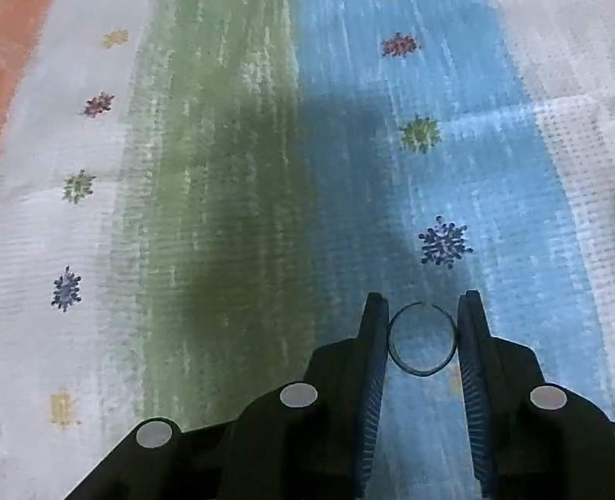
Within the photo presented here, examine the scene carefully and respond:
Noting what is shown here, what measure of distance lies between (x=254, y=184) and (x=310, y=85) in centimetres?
6.3

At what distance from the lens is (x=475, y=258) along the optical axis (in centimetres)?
19.6

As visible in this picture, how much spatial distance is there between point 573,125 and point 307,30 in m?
0.16

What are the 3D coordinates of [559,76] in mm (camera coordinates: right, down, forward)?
(131, -92, 212)

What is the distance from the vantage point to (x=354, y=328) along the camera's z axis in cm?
19.9

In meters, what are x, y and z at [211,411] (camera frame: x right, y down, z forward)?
(-0.044, 0.070, 0.195)

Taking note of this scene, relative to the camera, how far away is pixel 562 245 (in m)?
0.19

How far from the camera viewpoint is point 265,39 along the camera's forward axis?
26.2 cm

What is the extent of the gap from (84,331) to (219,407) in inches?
3.18

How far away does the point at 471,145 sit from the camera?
0.696ft

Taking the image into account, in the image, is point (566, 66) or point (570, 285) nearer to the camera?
point (570, 285)

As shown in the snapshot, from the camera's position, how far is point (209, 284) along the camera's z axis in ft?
0.71

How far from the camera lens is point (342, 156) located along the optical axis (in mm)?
226

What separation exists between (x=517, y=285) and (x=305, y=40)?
17.9 centimetres

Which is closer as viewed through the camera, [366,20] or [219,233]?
[219,233]

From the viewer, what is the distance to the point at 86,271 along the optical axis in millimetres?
229

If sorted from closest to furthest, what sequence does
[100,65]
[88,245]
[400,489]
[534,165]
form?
[400,489], [534,165], [88,245], [100,65]

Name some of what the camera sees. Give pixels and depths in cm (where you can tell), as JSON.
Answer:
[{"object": "thin metal ring", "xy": [423, 339]}, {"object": "striped cloth", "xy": [336, 70], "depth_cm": 24.4}]
